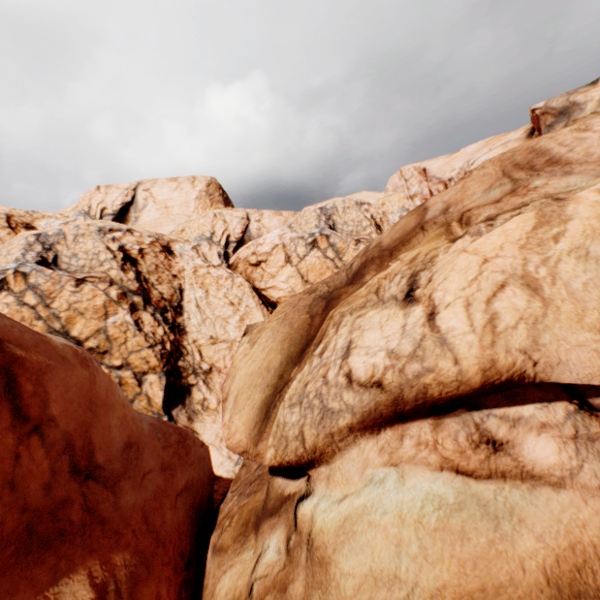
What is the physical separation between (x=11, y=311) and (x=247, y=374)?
78.8 ft

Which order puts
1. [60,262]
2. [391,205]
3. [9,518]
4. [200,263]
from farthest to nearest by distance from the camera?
1. [391,205]
2. [200,263]
3. [60,262]
4. [9,518]

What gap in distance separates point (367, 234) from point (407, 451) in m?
36.1

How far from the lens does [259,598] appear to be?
5.60 meters

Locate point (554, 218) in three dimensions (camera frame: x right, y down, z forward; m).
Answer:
(3.62, -1.16, 4.38)

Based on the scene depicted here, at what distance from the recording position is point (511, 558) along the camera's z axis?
386cm

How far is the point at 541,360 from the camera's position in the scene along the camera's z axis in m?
3.61

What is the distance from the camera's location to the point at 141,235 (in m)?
30.1

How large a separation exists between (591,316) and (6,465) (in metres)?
8.11

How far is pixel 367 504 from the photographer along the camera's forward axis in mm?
4935

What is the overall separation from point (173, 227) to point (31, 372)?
36999mm

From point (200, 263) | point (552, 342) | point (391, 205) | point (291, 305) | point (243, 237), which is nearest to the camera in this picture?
point (552, 342)

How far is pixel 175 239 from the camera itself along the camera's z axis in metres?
35.4

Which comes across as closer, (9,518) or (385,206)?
(9,518)

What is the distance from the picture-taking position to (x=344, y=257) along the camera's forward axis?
37074 mm

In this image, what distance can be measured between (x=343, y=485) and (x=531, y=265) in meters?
4.62

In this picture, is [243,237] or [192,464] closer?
[192,464]

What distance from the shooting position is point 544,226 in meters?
4.33

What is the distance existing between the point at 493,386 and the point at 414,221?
5.42 meters

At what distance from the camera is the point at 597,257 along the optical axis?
3.90m

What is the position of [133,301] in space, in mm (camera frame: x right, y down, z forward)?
(-13943, 156, 26067)

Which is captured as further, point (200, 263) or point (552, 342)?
point (200, 263)

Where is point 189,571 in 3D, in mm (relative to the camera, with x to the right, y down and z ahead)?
(-2579, 6339, 7279)
